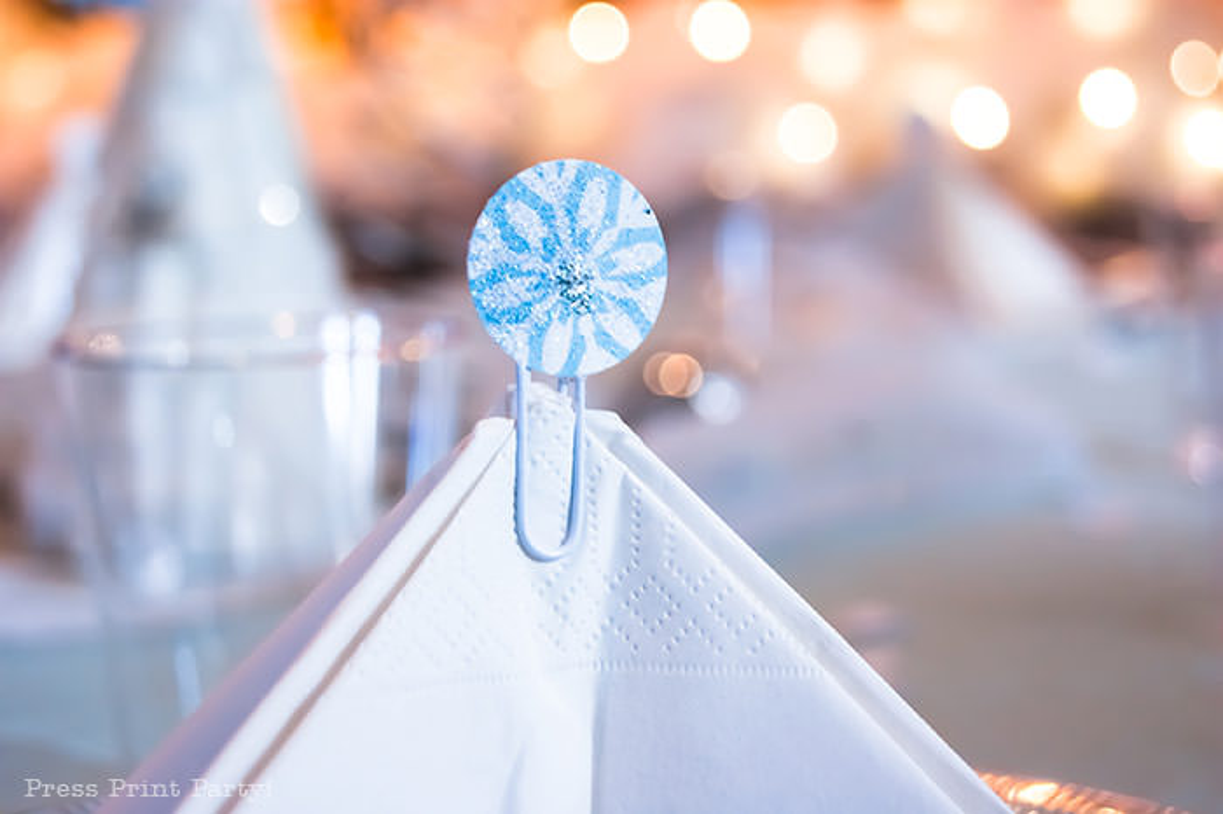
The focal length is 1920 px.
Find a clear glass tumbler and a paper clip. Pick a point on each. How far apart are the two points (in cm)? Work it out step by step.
Clear glass tumbler: at (238, 479), depth ≈ 43.6 cm
Paper clip: at (565, 296), depth ≈ 25.7 cm
Gap across the image ≈ 8.4 cm
Depth gap = 43.6 - 25.7 = 17.9 cm
Total distance = √(gap across the image² + depth gap²) = √(8.4² + 17.9²) = 19.8 cm
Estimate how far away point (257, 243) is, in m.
0.485
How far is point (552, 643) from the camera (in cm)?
25.4
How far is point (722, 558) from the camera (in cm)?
25.5
